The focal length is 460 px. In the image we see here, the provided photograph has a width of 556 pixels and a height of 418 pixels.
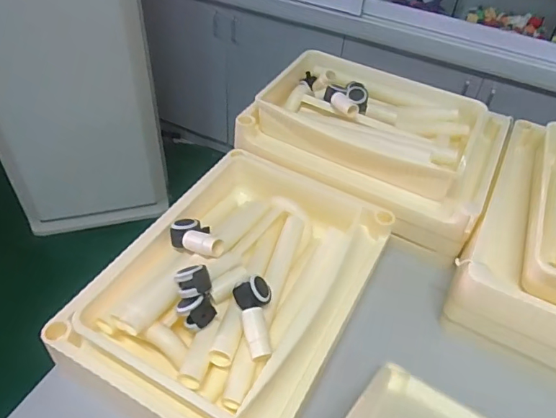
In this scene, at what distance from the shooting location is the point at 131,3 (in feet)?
4.269

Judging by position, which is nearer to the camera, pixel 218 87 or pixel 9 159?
pixel 9 159

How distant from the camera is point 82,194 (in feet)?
5.278

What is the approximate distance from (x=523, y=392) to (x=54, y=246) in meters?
1.534

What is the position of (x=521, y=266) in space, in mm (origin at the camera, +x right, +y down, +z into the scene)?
(374, 88, 705)

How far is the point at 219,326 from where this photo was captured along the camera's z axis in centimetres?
59.4

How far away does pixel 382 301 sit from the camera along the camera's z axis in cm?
89.3

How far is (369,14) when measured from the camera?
59.52 inches

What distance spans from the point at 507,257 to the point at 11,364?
1.700 meters

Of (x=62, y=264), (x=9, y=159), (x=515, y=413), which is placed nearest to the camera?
(x=515, y=413)

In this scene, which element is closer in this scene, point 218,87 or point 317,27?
point 317,27

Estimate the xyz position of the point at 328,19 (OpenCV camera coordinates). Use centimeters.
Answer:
(16.8, -63.6, 154.8)

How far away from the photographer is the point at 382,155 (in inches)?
32.44

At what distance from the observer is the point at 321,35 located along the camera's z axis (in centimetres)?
166.0

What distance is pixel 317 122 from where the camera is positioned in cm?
85.7

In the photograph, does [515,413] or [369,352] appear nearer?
[515,413]

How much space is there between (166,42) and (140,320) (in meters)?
1.372

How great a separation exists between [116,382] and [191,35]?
141.9 cm

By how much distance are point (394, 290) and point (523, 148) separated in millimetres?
371

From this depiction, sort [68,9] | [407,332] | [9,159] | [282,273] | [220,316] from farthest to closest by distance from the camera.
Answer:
[9,159] > [68,9] > [407,332] > [282,273] > [220,316]

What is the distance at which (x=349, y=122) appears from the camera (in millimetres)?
853

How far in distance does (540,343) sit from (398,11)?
1164 mm

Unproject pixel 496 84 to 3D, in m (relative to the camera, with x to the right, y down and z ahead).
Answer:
(0.672, -0.382, 1.413)
